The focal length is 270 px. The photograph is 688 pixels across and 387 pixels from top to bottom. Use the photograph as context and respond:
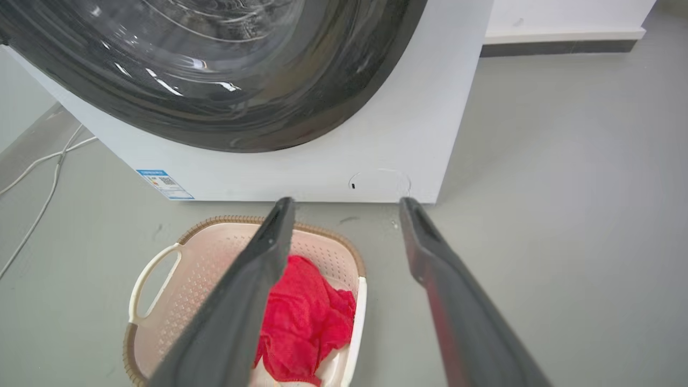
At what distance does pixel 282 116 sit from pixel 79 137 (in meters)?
1.09

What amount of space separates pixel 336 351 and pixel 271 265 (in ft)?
1.25

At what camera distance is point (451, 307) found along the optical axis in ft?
0.23

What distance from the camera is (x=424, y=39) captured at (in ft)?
0.91

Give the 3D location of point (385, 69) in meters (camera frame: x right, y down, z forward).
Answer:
(0.044, -0.120, 0.261)

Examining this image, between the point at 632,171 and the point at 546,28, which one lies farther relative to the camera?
the point at 546,28

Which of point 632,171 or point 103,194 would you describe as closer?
point 632,171

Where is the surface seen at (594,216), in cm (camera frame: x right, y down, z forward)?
(48.4, 4.9, 48.9)

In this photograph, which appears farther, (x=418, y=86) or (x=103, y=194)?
(x=103, y=194)

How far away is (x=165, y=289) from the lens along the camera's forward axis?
39.6 centimetres

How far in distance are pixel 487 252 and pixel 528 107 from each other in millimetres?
455

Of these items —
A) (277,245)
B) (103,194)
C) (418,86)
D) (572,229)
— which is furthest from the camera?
(103,194)

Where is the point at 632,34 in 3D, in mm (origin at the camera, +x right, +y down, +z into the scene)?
(863, -461, 725)

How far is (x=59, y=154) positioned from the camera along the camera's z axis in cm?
90.9

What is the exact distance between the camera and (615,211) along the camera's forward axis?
1.598ft

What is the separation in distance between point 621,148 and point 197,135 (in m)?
0.86

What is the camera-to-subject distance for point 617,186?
20.34 inches

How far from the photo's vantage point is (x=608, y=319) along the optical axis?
39.0 centimetres

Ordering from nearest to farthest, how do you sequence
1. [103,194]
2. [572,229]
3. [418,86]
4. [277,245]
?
1. [277,245]
2. [418,86]
3. [572,229]
4. [103,194]

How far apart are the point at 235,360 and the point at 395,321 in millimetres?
428

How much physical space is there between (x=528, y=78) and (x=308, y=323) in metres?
0.88

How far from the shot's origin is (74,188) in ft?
2.58

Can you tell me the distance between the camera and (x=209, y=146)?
401 mm
